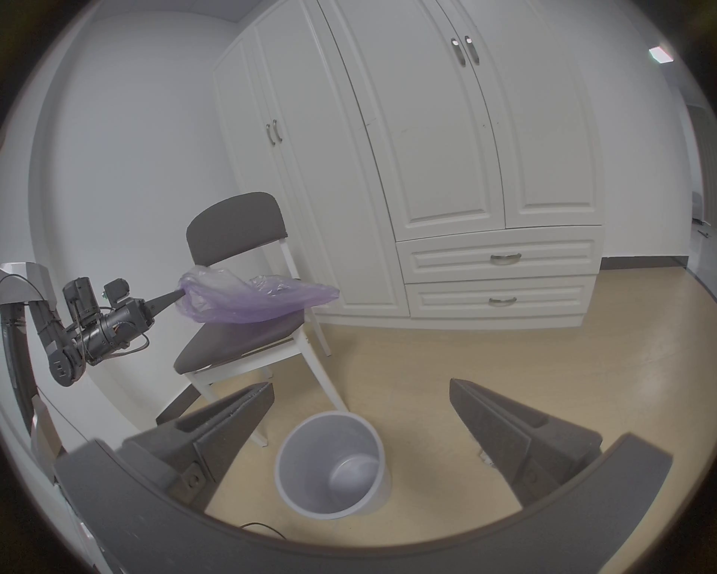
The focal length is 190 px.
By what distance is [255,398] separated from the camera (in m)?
0.074

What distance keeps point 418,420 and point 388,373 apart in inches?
9.09

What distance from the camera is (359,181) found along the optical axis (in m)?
0.667

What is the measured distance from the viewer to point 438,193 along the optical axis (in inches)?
22.92

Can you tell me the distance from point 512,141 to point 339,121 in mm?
583

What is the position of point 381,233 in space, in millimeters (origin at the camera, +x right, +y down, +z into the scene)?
(87, -213, 740)

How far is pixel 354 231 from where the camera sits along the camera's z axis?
0.783 m

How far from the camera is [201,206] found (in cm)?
87.6

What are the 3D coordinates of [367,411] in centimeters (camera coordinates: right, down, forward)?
(3.1, 43.0, 60.6)

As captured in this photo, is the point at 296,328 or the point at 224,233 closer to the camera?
the point at 296,328

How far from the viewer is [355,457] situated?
1.463ft

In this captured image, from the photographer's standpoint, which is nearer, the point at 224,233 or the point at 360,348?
the point at 224,233

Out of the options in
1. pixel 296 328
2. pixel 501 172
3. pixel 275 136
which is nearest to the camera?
pixel 296 328

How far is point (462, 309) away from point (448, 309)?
0.062 meters

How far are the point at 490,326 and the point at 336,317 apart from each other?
799 millimetres

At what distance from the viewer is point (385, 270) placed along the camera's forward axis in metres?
0.817

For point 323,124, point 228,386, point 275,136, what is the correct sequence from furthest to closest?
point 228,386
point 275,136
point 323,124

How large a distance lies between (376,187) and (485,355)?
0.759 meters

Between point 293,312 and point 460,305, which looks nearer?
point 293,312

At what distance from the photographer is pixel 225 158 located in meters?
0.907

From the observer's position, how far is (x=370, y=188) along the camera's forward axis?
2.189ft

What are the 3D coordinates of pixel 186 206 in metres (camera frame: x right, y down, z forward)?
(-0.959, -0.453, 0.806)

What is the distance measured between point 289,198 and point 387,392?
3.004 feet
